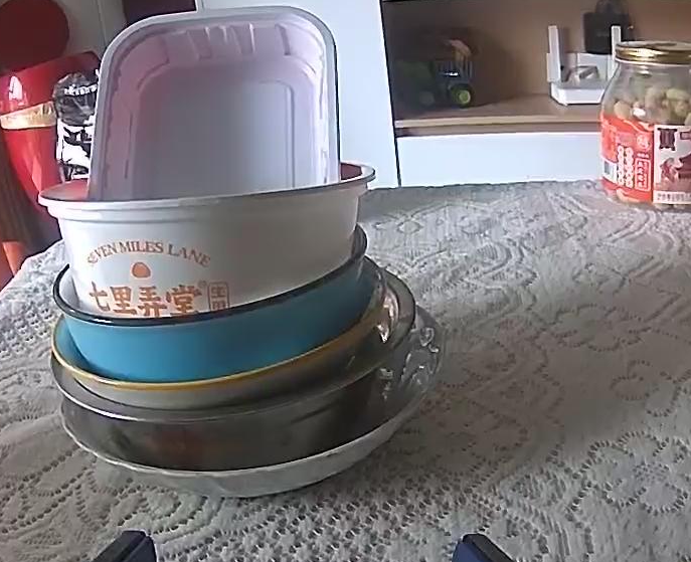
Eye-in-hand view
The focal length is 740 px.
<question>Find the distance between point (574, 31) and the camera. Reply in plain English.</question>
<answer>Roughly 1977 millimetres from the viewpoint.</answer>
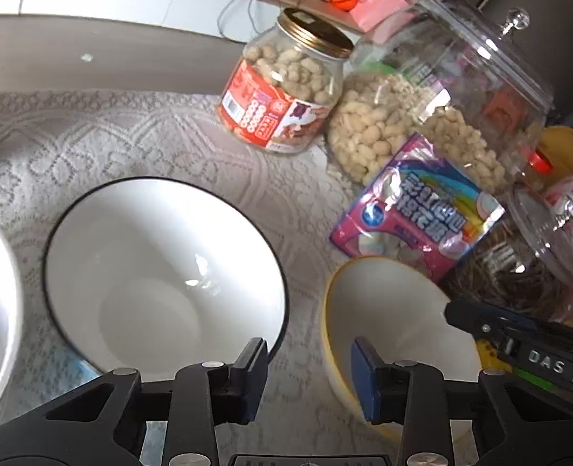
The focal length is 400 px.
<question>Find the distance between point (500, 288) and the camera. Reply in plain English.</question>
<answer>Roughly 357 millimetres from the viewpoint.</answer>
